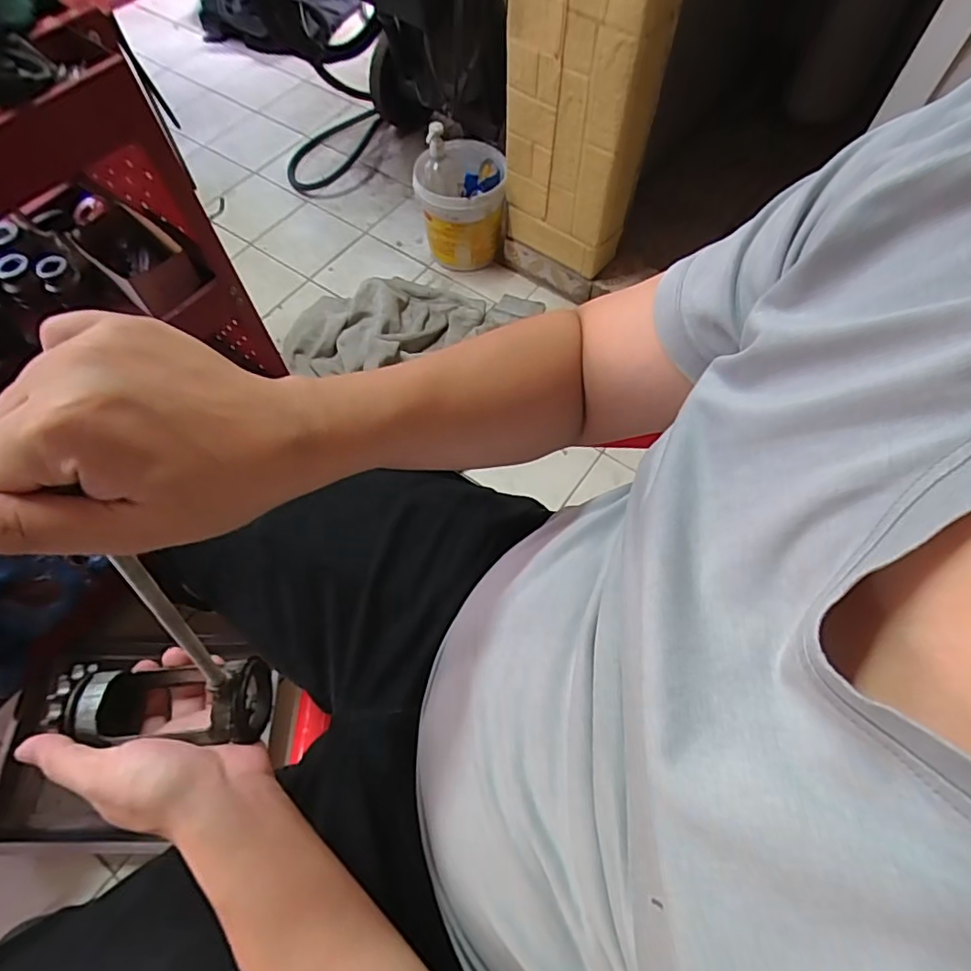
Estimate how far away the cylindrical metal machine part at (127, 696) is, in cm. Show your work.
Edges: (46, 704), (273, 700)
Actual size ≈ 13.6 cm
Apparent size = √((273 − 46)² + (704 − 700)²) = 227 px
Focal length ≈ 560 px
Distance from the camera = focal length × actual size ÷ apparent size = 560 × 13.6 ÷ 227 = 33.6 cm
